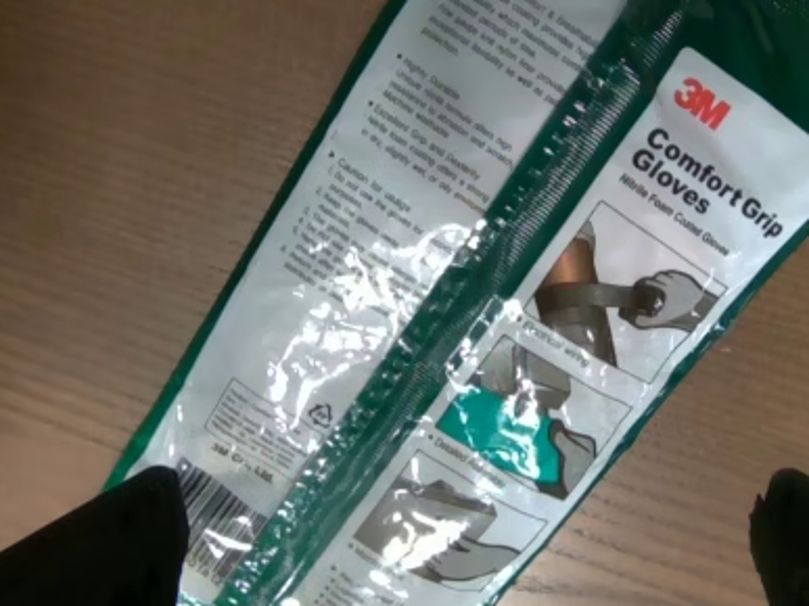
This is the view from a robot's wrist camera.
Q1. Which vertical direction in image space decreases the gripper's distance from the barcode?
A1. Down.

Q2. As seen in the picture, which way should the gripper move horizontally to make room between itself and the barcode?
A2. Right.

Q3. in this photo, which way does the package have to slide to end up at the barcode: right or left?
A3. Left.

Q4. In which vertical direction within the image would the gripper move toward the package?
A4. Up.

